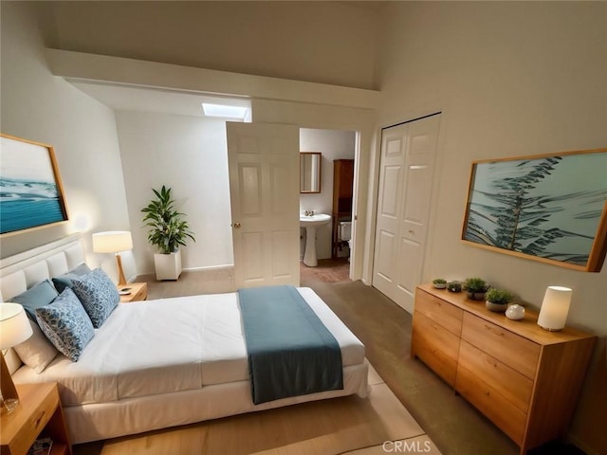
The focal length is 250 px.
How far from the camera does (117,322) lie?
5.97ft

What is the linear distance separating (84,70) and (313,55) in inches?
89.6

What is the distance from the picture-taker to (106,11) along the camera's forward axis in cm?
233

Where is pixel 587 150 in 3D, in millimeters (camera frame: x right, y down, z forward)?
(1531, -417, 1356)

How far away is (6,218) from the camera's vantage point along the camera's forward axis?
1.56 m

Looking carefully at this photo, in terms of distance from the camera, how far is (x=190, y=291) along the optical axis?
3312 mm

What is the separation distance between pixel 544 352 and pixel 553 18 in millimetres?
1924

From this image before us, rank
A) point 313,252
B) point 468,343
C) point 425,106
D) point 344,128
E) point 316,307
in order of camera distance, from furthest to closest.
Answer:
point 313,252, point 344,128, point 425,106, point 316,307, point 468,343

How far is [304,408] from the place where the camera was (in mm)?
1662

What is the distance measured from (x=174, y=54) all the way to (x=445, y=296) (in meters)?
3.35

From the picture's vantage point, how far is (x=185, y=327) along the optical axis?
5.83 ft

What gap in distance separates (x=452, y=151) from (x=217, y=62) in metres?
2.54

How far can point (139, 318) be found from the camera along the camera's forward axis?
6.14 ft

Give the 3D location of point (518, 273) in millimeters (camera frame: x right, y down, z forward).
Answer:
(1497, 321, 1754)

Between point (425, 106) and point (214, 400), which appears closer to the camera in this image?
point (214, 400)

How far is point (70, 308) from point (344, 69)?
3.49m

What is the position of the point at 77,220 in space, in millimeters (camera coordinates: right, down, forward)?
(-2122, -67, 2361)

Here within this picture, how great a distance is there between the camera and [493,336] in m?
1.49

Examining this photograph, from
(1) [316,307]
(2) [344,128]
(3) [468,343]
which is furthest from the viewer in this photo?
(2) [344,128]

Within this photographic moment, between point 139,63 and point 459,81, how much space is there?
2894 mm

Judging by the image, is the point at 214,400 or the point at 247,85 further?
the point at 247,85

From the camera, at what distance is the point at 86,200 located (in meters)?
2.53

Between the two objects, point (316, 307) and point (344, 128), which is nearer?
point (316, 307)
